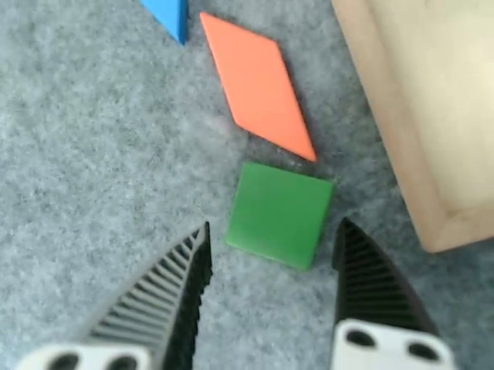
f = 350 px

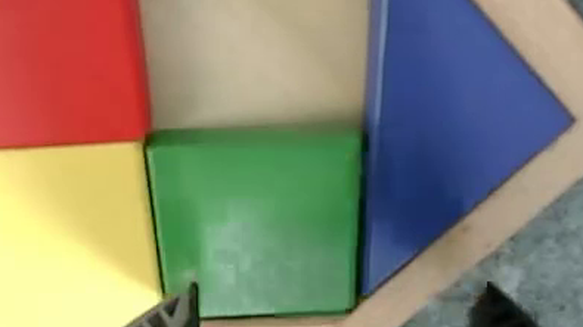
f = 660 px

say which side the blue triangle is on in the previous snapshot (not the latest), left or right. left
